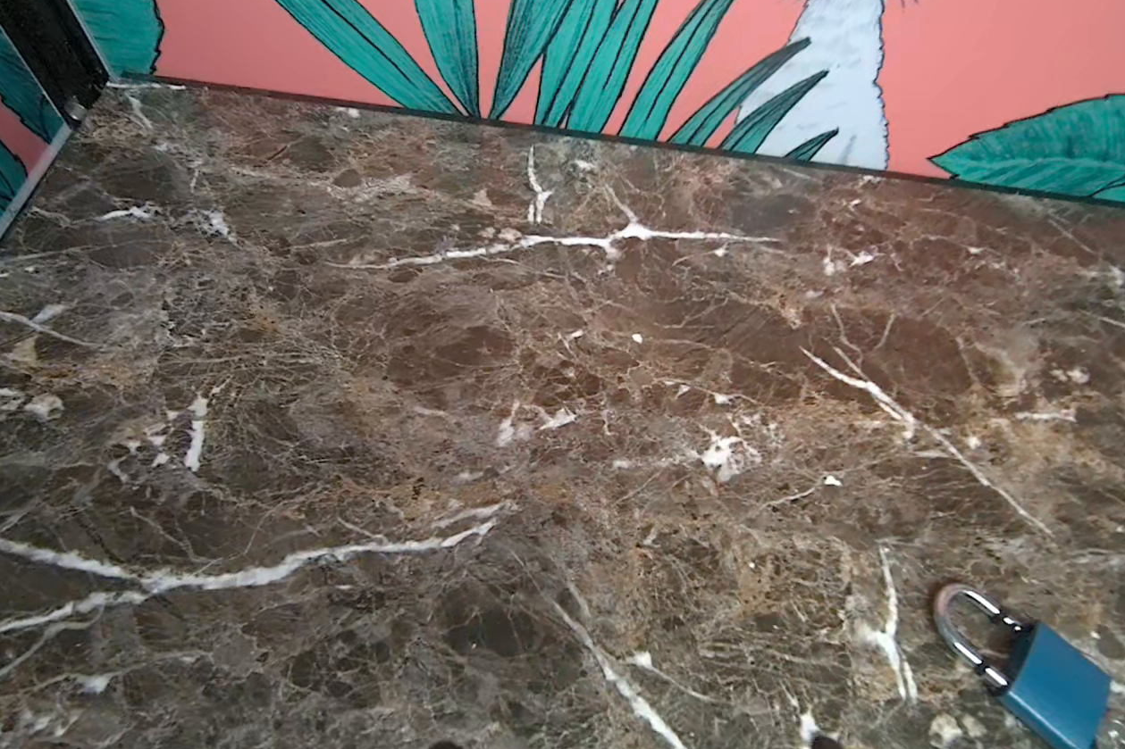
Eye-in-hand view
- Estimate the blue padlock at pixel column 1051, row 685's real width, not how big it looks in the image. Measure in metres. Leave out the unit.
= 0.04
- Give me the depth of the blue padlock at pixel column 1051, row 685. Measure in metres. Leave out the unit.
= 0.28
